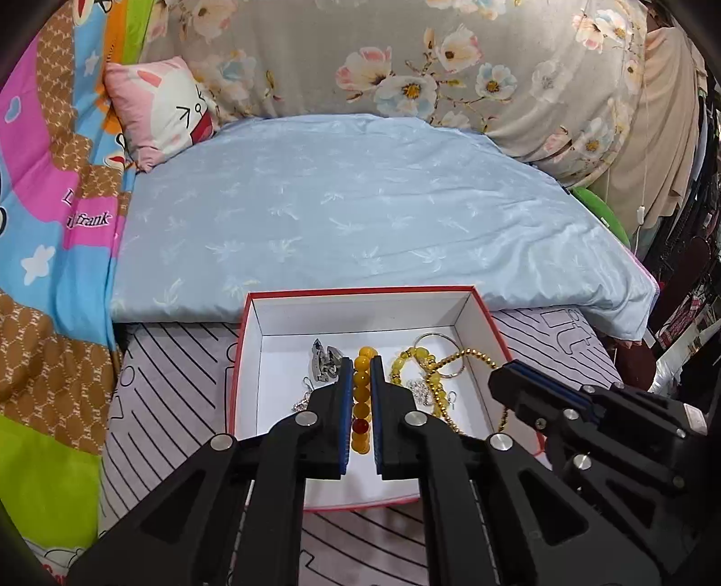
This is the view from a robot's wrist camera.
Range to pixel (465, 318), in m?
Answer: 0.295 m
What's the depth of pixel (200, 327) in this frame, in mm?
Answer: 275 mm
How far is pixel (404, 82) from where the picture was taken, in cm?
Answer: 73.5 cm
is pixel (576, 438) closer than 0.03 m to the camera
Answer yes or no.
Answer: no
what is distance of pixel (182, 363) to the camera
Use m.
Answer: 0.243 m
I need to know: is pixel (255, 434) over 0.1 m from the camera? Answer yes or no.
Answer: yes
